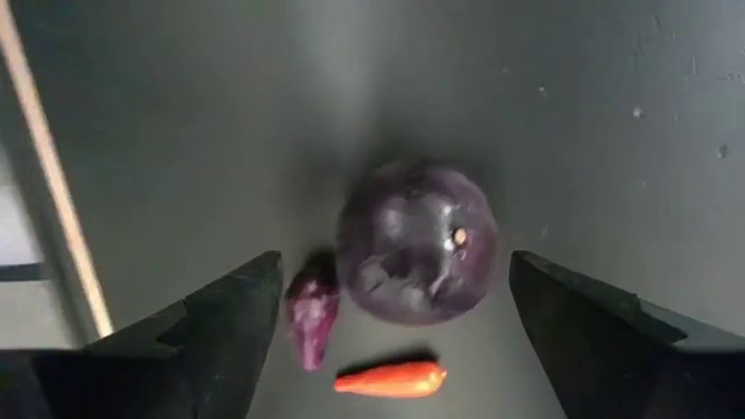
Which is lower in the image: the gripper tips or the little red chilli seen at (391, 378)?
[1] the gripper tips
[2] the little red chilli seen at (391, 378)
[2]
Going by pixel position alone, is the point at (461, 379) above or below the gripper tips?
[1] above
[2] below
[2]
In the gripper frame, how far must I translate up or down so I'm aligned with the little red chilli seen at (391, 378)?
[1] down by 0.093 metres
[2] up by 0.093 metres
[1]
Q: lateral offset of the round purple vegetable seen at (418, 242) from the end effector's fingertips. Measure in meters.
Right by 0.006 metres
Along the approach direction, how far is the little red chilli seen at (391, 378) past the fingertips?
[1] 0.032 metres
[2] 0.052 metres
[2]
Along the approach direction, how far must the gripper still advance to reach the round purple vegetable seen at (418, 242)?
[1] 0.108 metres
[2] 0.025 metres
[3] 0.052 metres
[2]
